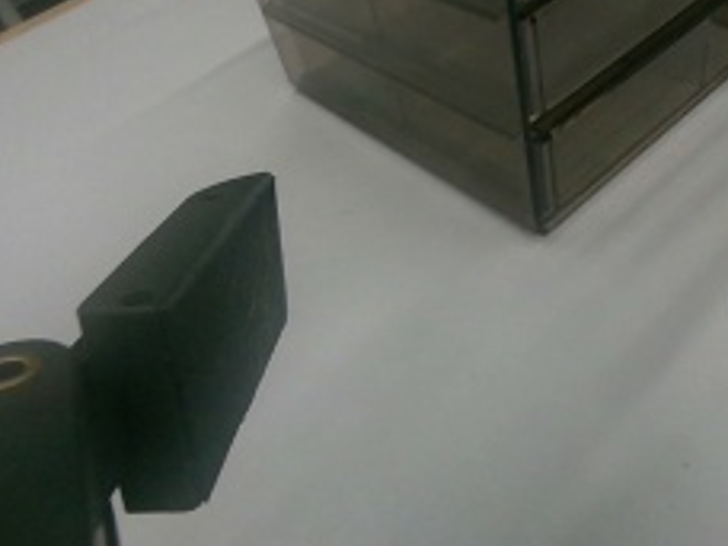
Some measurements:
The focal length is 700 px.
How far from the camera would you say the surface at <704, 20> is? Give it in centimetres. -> 19.0 centimetres.
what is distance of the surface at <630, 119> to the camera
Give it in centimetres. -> 19.1 centimetres.
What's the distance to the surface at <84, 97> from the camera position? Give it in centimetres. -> 31.6 centimetres.
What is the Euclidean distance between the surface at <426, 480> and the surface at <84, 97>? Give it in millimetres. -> 242 millimetres.
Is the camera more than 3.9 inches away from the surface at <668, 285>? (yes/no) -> Yes.
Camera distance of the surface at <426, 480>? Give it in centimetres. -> 15.7 centimetres.
